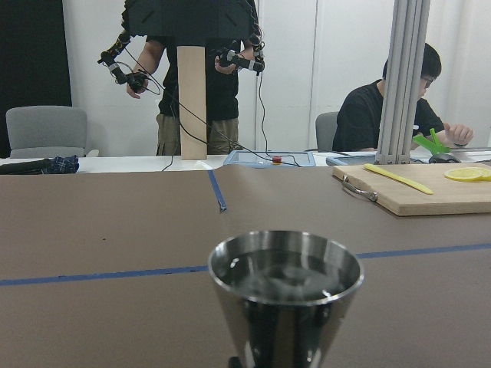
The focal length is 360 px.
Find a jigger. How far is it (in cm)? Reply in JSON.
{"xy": [287, 285], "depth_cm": 19.4}
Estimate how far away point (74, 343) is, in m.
0.242
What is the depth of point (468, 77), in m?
2.422
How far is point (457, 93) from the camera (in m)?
2.494
